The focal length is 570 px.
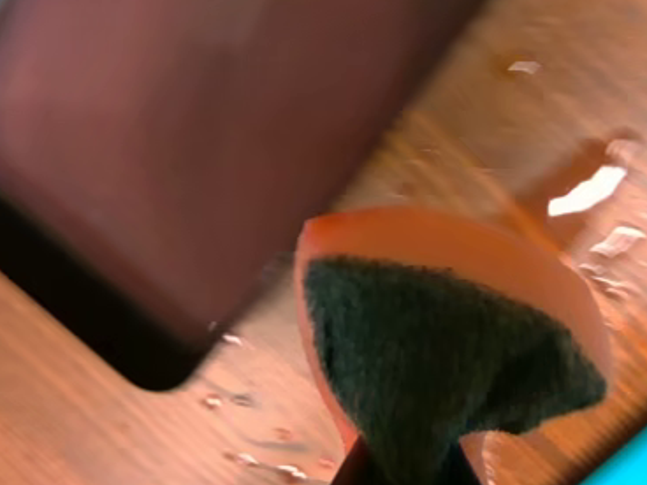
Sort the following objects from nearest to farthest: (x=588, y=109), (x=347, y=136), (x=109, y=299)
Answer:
(x=588, y=109)
(x=347, y=136)
(x=109, y=299)

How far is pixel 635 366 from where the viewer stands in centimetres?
23.8

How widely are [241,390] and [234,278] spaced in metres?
0.061

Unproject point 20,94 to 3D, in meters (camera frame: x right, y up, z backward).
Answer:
(-0.141, 0.070, -0.292)

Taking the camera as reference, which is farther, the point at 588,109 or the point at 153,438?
the point at 153,438

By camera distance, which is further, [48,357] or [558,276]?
[48,357]

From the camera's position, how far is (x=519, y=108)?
23.2cm

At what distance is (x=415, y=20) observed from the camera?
0.233m

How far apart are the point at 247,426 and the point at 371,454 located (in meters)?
0.239

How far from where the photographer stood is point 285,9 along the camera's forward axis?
0.248 meters

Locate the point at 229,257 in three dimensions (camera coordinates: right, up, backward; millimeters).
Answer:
(-43, -7, -280)

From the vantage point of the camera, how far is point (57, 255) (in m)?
0.299

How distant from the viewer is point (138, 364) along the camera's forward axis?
27.3cm

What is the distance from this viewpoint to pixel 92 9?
273 mm

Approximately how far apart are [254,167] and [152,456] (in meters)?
0.173

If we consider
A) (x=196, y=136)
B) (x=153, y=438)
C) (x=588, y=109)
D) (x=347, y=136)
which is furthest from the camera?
(x=153, y=438)

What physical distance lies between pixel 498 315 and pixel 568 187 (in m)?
0.173

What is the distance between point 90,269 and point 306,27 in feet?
0.525

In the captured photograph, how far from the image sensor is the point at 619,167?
0.224 m

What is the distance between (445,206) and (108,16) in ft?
0.566

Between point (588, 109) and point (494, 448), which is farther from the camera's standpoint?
point (494, 448)

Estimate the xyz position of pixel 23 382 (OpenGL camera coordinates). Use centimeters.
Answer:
(-16.4, -7.8, -33.8)

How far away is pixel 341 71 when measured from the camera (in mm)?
246
